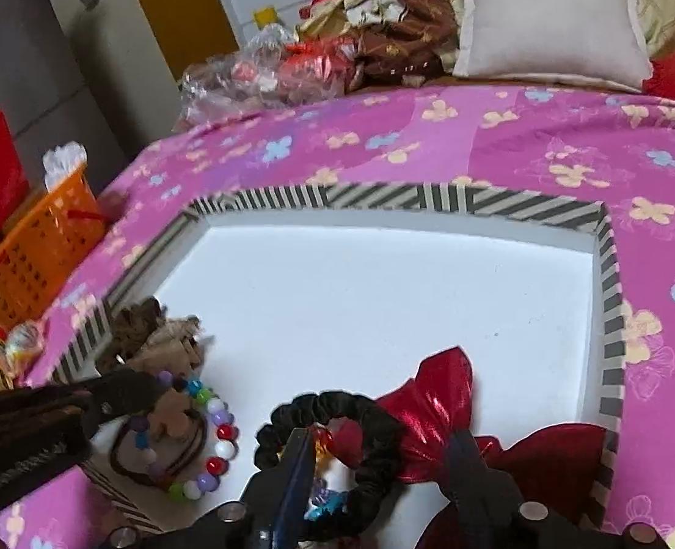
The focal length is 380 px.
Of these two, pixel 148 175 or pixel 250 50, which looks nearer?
pixel 148 175

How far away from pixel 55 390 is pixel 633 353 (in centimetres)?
27.7

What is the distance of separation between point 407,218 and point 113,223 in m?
0.49

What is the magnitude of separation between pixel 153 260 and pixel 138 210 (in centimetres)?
27.1

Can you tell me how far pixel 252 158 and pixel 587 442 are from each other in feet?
1.58

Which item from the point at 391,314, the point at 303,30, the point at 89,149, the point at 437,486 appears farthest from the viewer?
the point at 89,149

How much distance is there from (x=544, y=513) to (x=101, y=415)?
160mm

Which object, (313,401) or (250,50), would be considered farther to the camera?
(250,50)

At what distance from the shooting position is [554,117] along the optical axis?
30.7cm

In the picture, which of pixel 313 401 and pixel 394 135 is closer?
pixel 313 401

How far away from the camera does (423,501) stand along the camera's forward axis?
0.12m

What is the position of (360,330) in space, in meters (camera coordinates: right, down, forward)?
(0.012, 0.029, 0.196)

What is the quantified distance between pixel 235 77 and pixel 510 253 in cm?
85.7

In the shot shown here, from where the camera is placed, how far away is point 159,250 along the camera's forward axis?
0.996ft

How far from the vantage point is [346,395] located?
0.457 feet

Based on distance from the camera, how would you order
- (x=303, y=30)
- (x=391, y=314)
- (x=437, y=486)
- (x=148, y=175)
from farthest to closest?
(x=303, y=30)
(x=148, y=175)
(x=391, y=314)
(x=437, y=486)

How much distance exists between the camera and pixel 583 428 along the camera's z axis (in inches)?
3.67

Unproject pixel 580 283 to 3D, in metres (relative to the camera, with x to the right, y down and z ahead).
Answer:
(0.129, 0.000, 0.172)

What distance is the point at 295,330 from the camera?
0.21m

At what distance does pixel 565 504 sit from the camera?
0.08 meters

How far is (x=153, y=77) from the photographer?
4.000ft

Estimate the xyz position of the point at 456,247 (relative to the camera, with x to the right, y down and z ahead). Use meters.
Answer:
(0.071, -0.018, 0.220)

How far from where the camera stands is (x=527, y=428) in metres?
0.13
